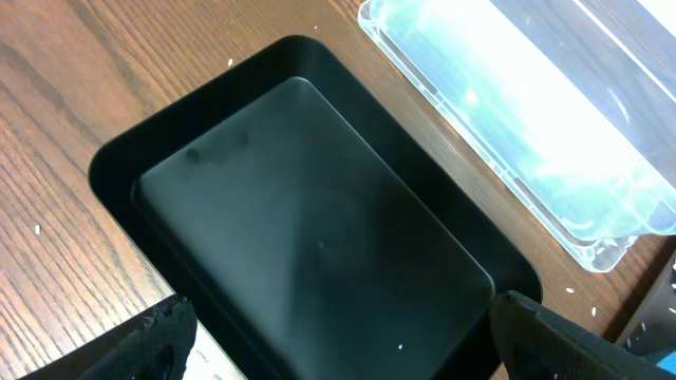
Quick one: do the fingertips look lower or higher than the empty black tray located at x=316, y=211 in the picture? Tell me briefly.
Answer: In the picture, the fingertips appear lower than the empty black tray located at x=316, y=211.
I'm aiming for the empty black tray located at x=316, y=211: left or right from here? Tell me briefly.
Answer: Hmm, left.
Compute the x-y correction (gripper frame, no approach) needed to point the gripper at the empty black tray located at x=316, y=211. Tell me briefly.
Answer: Shift 2 cm to the left and 6 cm down.
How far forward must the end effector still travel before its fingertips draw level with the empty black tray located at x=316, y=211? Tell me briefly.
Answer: Close to 16 cm.
